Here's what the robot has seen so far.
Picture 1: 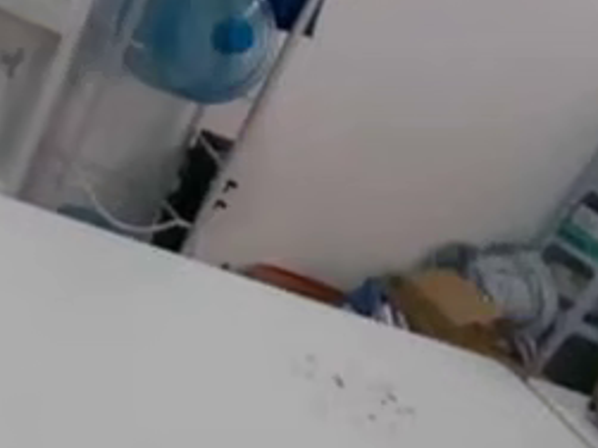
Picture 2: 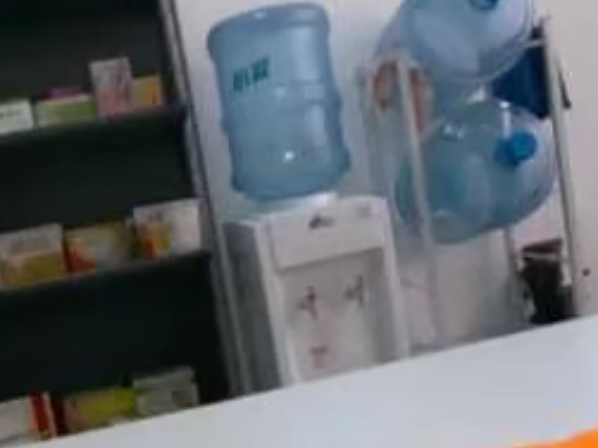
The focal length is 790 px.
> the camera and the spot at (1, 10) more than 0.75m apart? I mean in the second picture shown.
Yes.
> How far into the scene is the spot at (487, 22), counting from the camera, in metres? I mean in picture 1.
2.31m.
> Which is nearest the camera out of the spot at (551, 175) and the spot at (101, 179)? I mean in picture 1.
The spot at (101, 179).
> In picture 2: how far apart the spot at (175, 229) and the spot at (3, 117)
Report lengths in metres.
0.45m.
